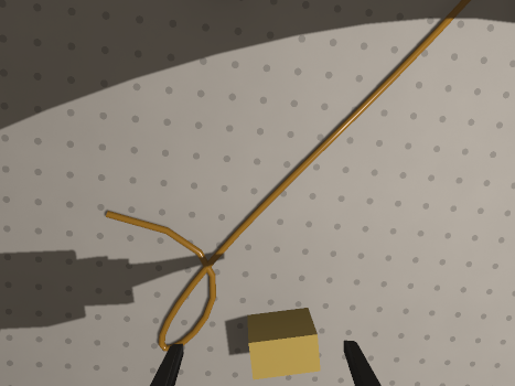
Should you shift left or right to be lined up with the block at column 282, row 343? right
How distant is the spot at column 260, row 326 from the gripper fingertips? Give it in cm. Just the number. 10
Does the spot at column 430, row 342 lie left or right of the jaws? right
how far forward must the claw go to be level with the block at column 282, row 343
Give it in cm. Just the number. 7
